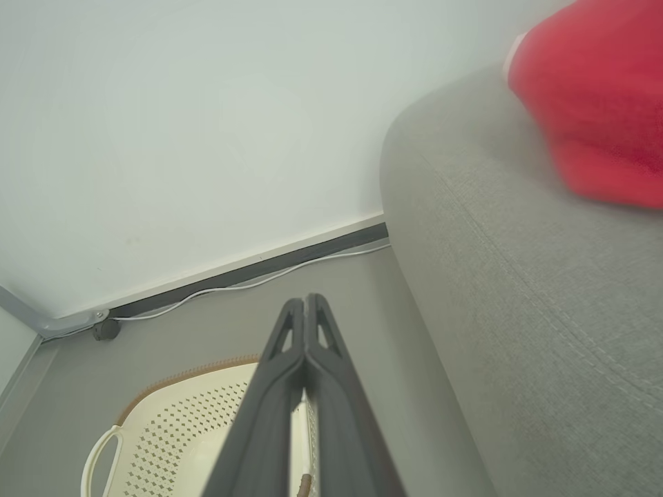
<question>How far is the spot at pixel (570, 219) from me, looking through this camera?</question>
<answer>Roughly 24 centimetres</answer>
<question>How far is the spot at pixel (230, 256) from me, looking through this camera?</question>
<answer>Roughly 85 centimetres</answer>
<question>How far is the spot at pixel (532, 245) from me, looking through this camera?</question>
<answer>Roughly 25 centimetres</answer>
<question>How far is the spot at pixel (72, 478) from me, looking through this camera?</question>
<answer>Roughly 57 centimetres</answer>
